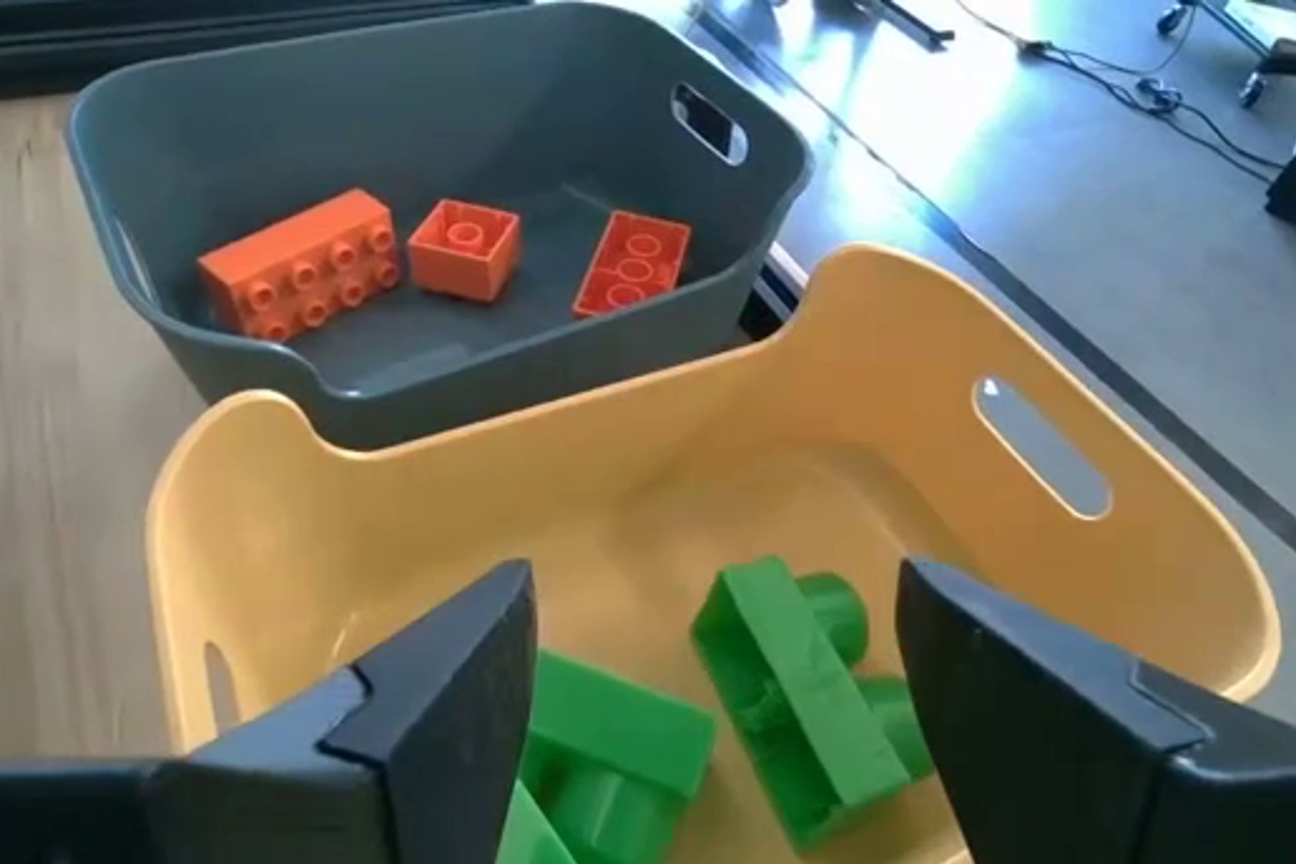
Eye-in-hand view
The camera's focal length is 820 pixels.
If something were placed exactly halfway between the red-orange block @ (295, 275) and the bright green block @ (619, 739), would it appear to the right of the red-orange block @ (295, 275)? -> yes
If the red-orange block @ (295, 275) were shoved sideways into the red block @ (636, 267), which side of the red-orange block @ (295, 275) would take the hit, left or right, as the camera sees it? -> right
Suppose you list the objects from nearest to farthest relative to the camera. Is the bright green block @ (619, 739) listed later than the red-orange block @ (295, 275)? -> no
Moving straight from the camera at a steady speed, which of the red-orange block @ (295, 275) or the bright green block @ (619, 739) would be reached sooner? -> the bright green block
